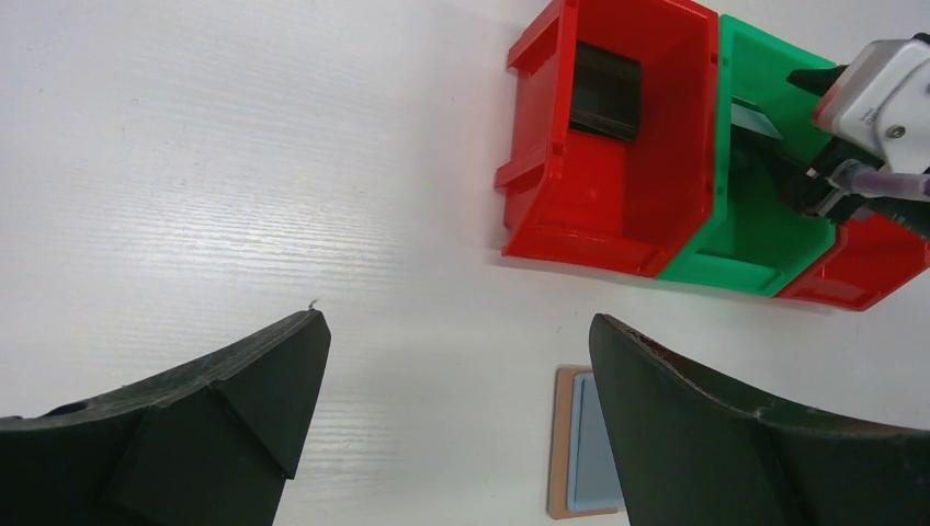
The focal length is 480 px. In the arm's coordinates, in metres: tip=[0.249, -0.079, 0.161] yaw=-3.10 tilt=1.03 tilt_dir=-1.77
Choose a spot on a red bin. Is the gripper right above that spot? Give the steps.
Red bin: pixel (613, 185)
Going straight down, the gripper lands at: (375, 316)
Error right in the image ≈ 0.180 m
Error up in the image ≈ 0.101 m
Image right, in the arm's axes = (cos(yaw), sin(yaw)) = (cos(-3.10), sin(-3.10)) = (-0.999, -0.042)
Image up, in the arm's axes = (-sin(yaw), cos(yaw)) = (0.042, -0.999)
Move = error right * image right + error up * image up = 0.180 * (-0.999, -0.042) + 0.101 * (0.042, -0.999) = (-0.176, -0.108) m
Goal = tip + move = (0.249, -0.079) + (-0.176, -0.108) = (0.073, -0.187) m
Distance to move = sqrt((-0.176)^2 + (-0.108)^2) = 0.206 m
Lined up (within 0.02 m)? 0.206 >= 0.02, so no
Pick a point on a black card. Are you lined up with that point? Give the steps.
Black card: pixel (603, 90)
Going straight down, the gripper lands at: (375, 316)
Error right in the image ≈ 0.161 m
Error up in the image ≈ 0.166 m
Image right, in the arm's axes = (cos(yaw), sin(yaw)) = (cos(-3.10), sin(-3.10)) = (-0.999, -0.042)
Image up, in the arm's axes = (-sin(yaw), cos(yaw)) = (0.042, -0.999)
Move = error right * image right + error up * image up = 0.161 * (-0.999, -0.042) + 0.166 * (0.042, -0.999) = (-0.154, -0.173) m
Goal = tip + move = (0.249, -0.079) + (-0.154, -0.173) = (0.095, -0.252) m
Distance to move = sqrt((-0.154)^2 + (-0.173)^2) = 0.232 m
Lined up (within 0.02 m)? 0.232 >= 0.02, so no
